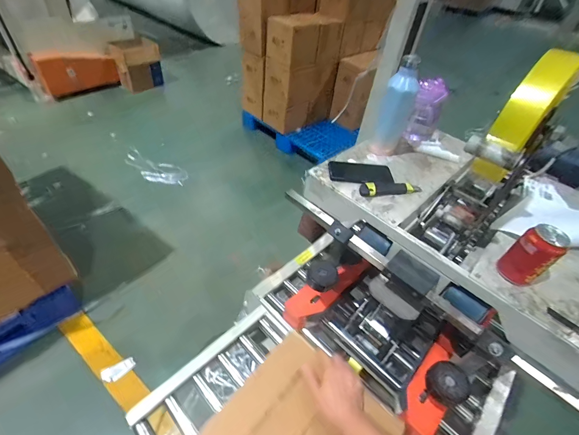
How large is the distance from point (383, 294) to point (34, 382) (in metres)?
1.445

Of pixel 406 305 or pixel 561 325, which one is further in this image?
pixel 406 305

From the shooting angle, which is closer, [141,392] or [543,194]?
[543,194]

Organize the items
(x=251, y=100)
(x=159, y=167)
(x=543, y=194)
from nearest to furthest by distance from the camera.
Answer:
1. (x=543, y=194)
2. (x=159, y=167)
3. (x=251, y=100)

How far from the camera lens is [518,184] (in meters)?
0.873

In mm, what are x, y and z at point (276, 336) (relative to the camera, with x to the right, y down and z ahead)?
(-39, 345, 867)

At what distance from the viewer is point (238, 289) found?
2484 millimetres

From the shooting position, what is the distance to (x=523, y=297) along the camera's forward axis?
54.9cm

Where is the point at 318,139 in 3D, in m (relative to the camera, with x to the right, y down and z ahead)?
(0.232, -0.614, 2.362)

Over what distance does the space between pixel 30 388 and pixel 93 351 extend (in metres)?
0.246

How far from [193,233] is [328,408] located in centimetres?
220.4

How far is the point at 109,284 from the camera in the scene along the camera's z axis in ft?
4.882

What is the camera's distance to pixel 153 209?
8.157 feet

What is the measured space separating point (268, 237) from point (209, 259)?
0.614 m

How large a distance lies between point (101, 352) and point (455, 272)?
1441 millimetres

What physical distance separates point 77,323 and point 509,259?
1.582m

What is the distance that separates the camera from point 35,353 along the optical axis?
1239 mm

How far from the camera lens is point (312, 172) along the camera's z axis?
763mm

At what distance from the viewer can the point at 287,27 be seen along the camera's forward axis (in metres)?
1.859

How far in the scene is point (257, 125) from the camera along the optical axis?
101.12 inches

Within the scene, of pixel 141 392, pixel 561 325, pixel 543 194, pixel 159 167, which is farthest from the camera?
pixel 159 167

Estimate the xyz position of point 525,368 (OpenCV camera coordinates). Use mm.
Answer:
(405, 258, 514)
